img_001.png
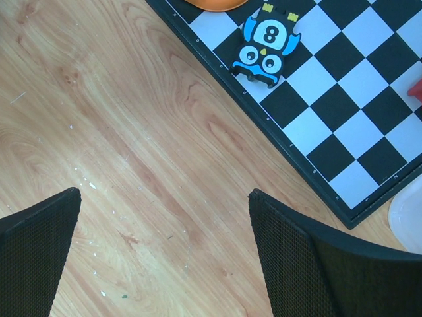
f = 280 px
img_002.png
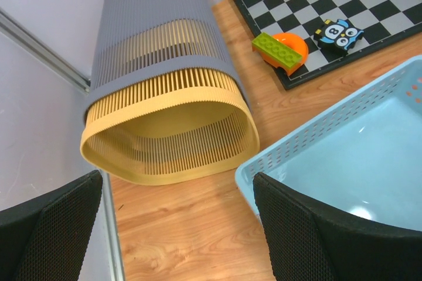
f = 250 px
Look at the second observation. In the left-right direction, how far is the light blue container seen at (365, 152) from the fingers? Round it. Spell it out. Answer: Right twenty-eight centimetres
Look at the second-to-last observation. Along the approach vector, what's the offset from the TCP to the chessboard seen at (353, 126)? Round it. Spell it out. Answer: Twelve centimetres
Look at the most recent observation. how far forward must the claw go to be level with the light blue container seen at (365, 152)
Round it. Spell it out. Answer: Sixteen centimetres
